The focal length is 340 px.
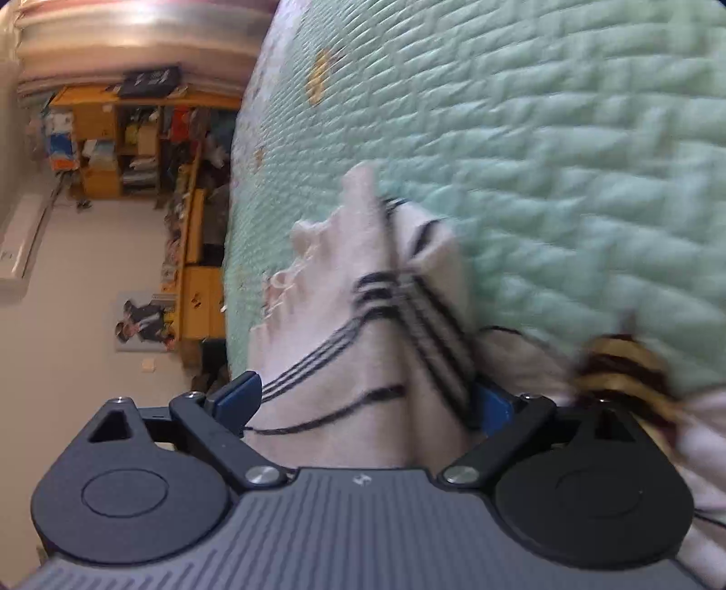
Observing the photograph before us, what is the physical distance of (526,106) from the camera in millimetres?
97

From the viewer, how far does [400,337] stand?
12.0cm

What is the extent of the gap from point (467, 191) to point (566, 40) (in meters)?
0.075

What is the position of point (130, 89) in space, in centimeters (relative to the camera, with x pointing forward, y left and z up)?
(158.5, 162.6, 142.6)

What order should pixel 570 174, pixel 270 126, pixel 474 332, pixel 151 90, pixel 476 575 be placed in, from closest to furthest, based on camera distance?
pixel 476 575, pixel 570 174, pixel 474 332, pixel 270 126, pixel 151 90

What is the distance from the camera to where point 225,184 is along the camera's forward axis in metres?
2.360

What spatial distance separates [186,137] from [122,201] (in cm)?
93.2

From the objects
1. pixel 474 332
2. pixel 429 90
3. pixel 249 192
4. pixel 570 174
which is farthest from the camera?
pixel 249 192

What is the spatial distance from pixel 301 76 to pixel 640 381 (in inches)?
20.01

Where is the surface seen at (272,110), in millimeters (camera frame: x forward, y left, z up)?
(597, 189, 374)

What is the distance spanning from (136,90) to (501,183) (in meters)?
2.588

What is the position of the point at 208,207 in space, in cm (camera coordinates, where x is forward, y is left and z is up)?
(232.8, 119.5, 66.6)

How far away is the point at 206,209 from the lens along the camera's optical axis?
2.290 meters

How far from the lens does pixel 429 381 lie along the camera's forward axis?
12.3cm

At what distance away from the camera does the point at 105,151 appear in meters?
1.856

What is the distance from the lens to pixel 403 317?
121 millimetres

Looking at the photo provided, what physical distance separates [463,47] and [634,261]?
12.6 centimetres

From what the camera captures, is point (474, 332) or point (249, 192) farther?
point (249, 192)

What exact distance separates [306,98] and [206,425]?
404 mm

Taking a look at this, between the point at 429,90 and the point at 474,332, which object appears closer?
the point at 474,332

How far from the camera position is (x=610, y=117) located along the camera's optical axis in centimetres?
6.8

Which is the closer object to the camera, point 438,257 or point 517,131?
point 517,131

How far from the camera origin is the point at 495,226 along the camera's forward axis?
0.368ft
